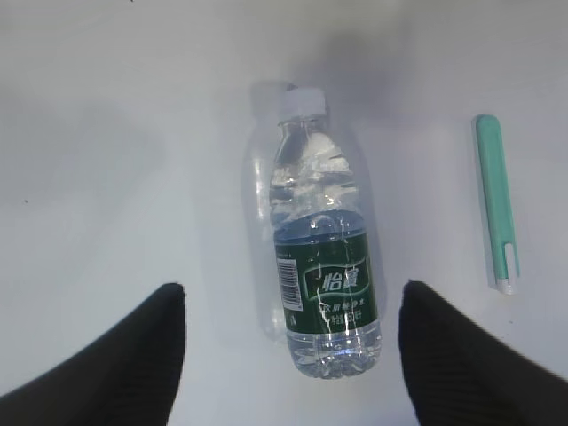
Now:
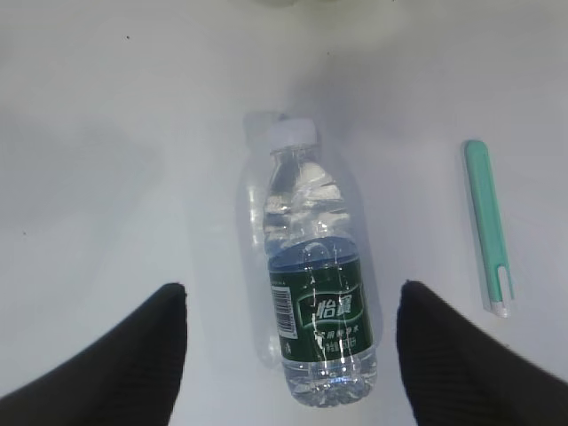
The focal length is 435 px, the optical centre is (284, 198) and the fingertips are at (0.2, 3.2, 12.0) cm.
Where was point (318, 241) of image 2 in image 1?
[325, 214]
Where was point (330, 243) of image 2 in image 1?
[337, 216]
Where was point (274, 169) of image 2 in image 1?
[281, 141]
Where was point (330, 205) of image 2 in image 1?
[338, 178]
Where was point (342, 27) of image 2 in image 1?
out of view
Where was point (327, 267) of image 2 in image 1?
[333, 240]
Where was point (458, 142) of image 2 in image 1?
[469, 117]
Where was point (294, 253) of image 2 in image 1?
[300, 226]
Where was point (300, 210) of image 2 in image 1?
[306, 184]
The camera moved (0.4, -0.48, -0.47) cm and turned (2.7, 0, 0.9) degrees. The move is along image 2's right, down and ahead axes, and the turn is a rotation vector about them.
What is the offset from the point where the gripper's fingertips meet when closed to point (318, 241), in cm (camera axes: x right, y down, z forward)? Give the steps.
Same point in image 1: (325, 214)
Lens distortion: small
With the camera's turn undone = (325, 214) rotated by (-2.7, 0, -0.9) degrees = (326, 234)
Disparity in x = 326 − 318 = 8 px, too small to triangulate
Estimated depth ≈ 26.8 cm
Right of the camera = (x − centre x) × depth ÷ focal length = (318 − 284) × 26.8 ÷ 435 = 2.1 cm
Down from the camera = (y − centre y) × depth ÷ focal length = (241 − 198) × 26.8 ÷ 435 = 2.6 cm
Offset = (right, down, depth) − fingertips = (2.1, 2.6, 26.8) − (0.2, 3.2, 12.0) = (1.9, -0.6, 14.8) cm
If I closed now, would that point be between the fingertips? no
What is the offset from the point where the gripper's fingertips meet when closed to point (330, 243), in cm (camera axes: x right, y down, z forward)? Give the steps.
Same point in image 1: (337, 216)
Lens distortion: small
With the camera's turn undone = (337, 216) rotated by (-2.7, 0, -0.9) degrees = (338, 236)
Disparity in x = 338 − 330 = 8 px, too small to triangulate
Estimated depth ≈ 26.9 cm
Right of the camera = (x − centre x) × depth ÷ focal length = (330 − 284) × 26.9 ÷ 435 = 2.8 cm
Down from the camera = (y − centre y) × depth ÷ focal length = (243 − 198) × 26.9 ÷ 435 = 2.8 cm
Offset = (right, down, depth) − fingertips = (2.8, 2.8, 26.9) − (0.2, 3.2, 12.0) = (2.6, -0.4, 14.9) cm
If I closed now, would that point be between the fingertips? no
